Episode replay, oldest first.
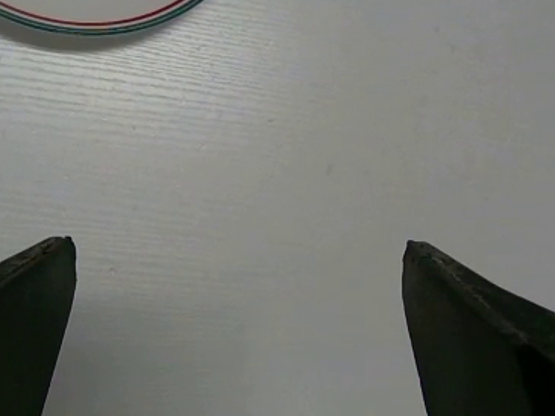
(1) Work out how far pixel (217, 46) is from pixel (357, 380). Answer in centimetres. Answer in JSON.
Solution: {"answer_cm": 22.7}
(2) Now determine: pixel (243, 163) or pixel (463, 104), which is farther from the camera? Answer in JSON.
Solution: {"answer": "pixel (463, 104)"}
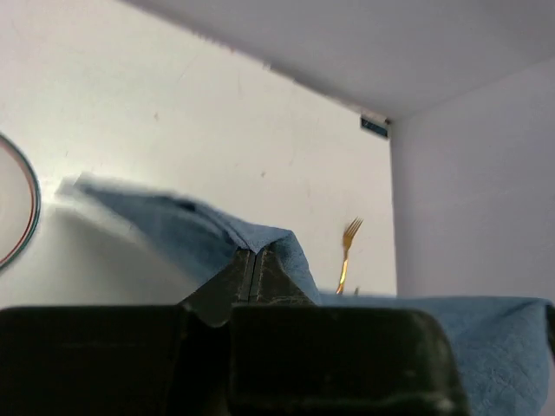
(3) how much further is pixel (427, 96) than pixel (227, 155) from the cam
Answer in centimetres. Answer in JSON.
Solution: {"answer_cm": 19.7}
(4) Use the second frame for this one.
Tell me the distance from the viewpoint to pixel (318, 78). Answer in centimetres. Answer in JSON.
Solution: {"answer_cm": 72.2}
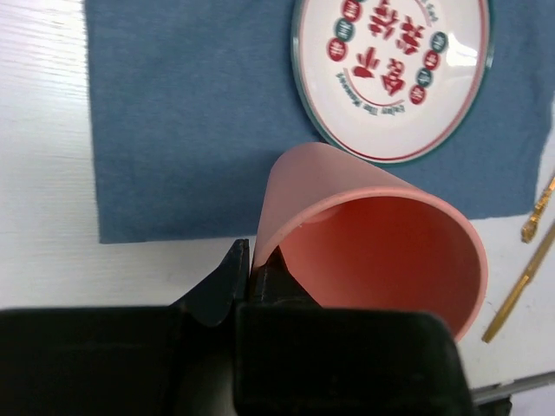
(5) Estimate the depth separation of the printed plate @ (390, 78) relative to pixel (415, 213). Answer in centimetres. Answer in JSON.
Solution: {"answer_cm": 15.0}
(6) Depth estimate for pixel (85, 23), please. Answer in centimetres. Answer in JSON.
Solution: {"answer_cm": 22.3}
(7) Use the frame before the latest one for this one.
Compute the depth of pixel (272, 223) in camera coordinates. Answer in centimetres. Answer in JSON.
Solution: {"answer_cm": 62.4}
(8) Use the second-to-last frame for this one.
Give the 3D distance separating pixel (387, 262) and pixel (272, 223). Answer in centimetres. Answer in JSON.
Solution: {"answer_cm": 34.0}
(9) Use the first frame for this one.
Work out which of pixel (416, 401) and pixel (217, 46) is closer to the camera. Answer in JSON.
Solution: {"answer": "pixel (217, 46)"}
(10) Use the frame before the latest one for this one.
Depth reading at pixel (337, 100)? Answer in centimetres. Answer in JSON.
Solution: {"answer_cm": 80.1}
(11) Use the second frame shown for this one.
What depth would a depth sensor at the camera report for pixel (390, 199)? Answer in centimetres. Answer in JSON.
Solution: {"answer_cm": 85.5}
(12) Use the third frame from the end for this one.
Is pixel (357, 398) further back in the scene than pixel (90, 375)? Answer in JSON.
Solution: {"answer": true}
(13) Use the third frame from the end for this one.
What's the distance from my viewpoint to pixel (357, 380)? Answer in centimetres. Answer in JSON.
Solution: {"answer_cm": 39.0}
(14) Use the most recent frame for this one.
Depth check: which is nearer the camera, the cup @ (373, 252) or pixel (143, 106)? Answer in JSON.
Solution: {"answer": "cup @ (373, 252)"}
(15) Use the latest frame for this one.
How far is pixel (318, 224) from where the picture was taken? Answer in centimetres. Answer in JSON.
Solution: {"answer_cm": 24.3}
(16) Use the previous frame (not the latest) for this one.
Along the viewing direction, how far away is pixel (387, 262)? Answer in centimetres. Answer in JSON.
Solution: {"answer_cm": 80.4}
